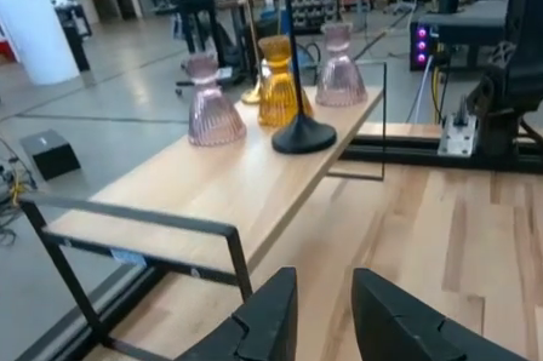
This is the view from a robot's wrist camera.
range to the black stemmed holder at (306,135) from gripper tips - 31 centimeters.
